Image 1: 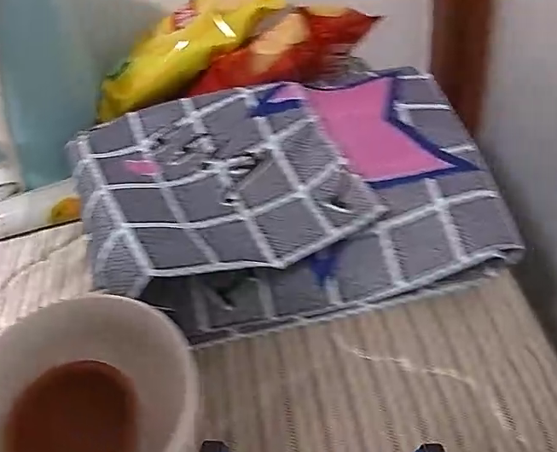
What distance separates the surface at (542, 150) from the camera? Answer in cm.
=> 45.3 cm.
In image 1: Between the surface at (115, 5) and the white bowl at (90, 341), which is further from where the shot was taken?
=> The surface at (115, 5).
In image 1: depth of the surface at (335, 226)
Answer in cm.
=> 31.5 cm.
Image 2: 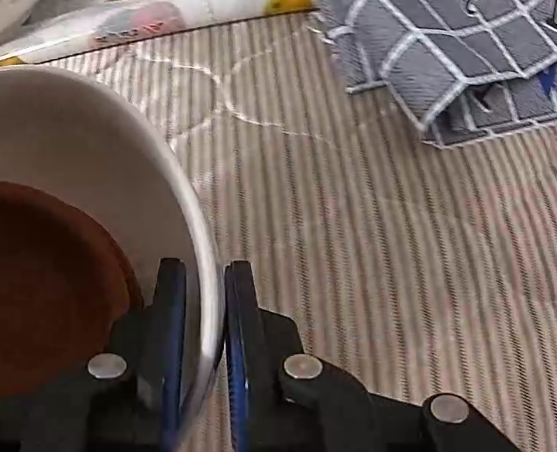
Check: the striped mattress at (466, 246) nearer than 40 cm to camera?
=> Yes.
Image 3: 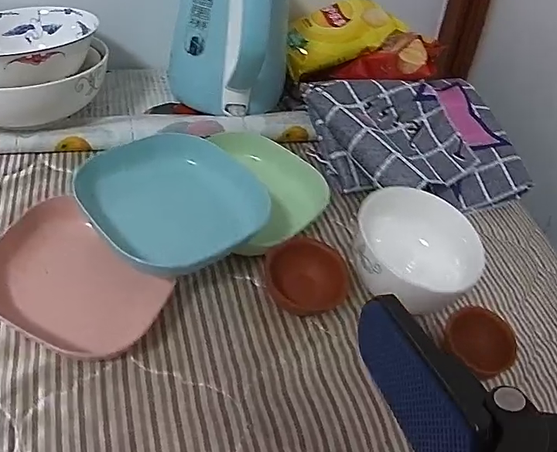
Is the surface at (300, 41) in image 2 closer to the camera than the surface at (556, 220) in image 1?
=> Yes.
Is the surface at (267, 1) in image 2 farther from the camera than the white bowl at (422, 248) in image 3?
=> No.
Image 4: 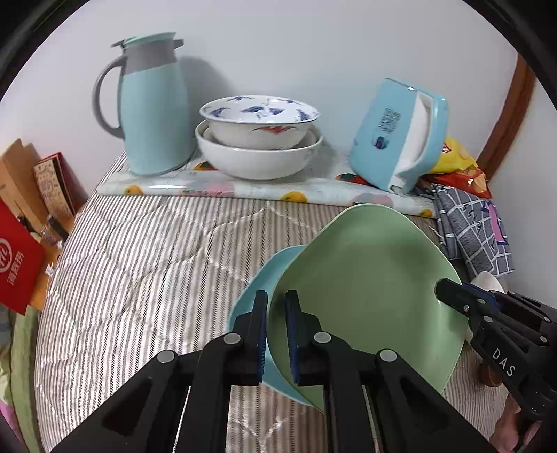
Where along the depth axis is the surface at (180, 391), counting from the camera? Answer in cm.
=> 6.0 cm.
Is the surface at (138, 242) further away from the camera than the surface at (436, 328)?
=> Yes.
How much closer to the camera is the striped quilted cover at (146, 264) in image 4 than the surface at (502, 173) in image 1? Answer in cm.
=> 31.2 cm.
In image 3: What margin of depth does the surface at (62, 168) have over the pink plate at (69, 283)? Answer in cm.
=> 9.3 cm.
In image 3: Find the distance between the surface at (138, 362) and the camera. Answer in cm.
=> 32.5 cm.
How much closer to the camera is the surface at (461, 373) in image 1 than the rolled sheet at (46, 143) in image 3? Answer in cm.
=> 17.7 cm.
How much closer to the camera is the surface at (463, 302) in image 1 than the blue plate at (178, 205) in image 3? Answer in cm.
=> 8.8 cm.
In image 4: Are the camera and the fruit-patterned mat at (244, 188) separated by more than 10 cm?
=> Yes.
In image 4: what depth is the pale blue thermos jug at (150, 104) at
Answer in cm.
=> 22.1 cm.
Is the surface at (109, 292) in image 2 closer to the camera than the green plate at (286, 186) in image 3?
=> Yes.
